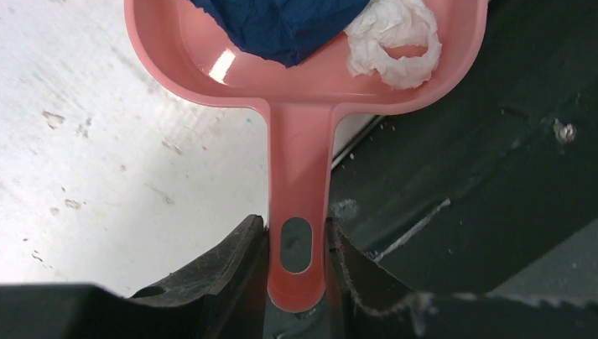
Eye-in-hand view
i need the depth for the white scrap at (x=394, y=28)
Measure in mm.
147 mm
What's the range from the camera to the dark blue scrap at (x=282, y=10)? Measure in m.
0.138 m
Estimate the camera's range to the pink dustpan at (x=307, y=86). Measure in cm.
15.6 cm
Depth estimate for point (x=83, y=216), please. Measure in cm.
25.8 cm
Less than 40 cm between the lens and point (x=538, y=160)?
yes
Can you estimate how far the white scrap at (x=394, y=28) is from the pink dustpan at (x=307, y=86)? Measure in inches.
1.7 in
